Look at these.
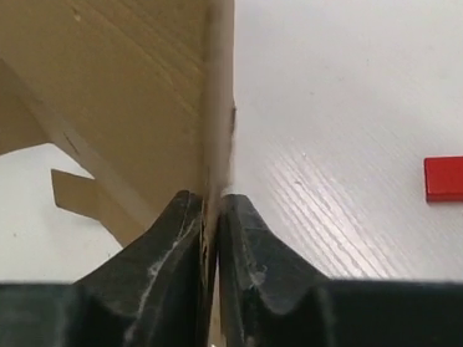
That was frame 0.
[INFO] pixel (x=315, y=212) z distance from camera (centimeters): 36.3
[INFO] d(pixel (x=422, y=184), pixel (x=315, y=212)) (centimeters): 7.7
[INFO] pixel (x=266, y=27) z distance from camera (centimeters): 44.9
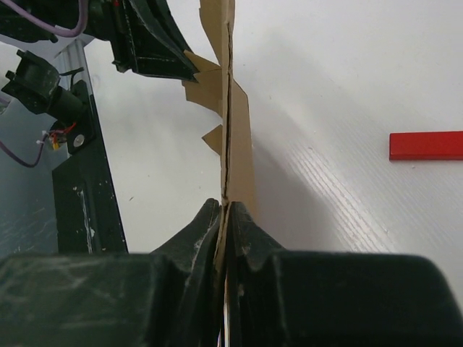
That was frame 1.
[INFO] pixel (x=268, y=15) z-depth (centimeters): 49.3
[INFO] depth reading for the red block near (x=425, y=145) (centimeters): 29.9
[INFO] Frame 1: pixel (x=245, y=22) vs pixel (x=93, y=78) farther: pixel (x=93, y=78)
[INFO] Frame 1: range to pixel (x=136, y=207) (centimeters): 45.2
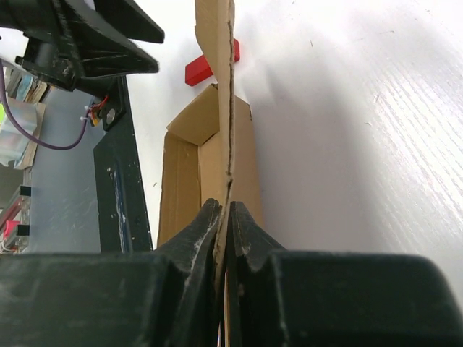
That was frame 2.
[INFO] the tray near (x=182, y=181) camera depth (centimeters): 32.7
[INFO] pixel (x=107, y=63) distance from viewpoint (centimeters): 30.0
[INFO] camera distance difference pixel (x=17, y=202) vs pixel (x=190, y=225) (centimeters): 71.2
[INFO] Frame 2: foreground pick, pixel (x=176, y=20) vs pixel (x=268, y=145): pixel (x=268, y=145)
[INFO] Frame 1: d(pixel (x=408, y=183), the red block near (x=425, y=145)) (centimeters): 4.4
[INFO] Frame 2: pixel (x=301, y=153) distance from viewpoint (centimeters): 26.7
